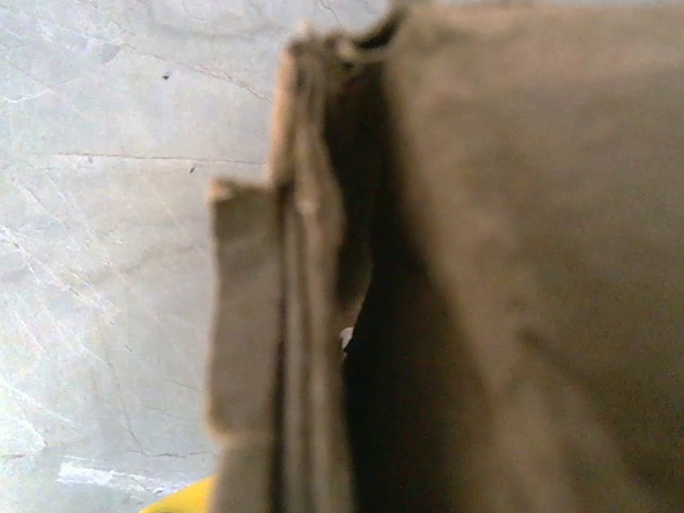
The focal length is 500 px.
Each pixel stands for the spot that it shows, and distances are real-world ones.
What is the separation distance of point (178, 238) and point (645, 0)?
0.342 metres

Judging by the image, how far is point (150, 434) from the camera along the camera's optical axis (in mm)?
265

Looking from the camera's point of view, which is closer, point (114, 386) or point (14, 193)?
point (14, 193)

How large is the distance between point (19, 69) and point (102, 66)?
0.034 meters

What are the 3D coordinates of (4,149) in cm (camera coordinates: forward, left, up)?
(22.4, 15.2, 4.8)

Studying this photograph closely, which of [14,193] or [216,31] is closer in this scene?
[14,193]

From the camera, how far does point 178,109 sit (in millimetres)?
247

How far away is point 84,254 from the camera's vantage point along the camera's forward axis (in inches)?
9.51

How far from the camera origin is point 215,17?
9.71 inches

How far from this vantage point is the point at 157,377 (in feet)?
0.862

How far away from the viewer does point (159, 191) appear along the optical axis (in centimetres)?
24.9

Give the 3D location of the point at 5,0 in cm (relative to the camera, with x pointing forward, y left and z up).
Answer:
(21.6, 14.5, 11.0)

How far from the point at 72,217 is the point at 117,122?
0.165 ft

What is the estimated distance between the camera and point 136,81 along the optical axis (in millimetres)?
239

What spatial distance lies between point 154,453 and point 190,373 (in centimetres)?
4.9

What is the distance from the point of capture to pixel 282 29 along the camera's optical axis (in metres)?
0.259

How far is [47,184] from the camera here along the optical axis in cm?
23.1

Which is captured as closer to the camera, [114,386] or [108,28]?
[108,28]

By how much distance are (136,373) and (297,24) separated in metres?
0.201

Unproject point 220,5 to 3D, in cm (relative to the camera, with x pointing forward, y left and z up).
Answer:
(24.7, 6.0, 12.3)

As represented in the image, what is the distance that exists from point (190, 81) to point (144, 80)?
0.072 ft
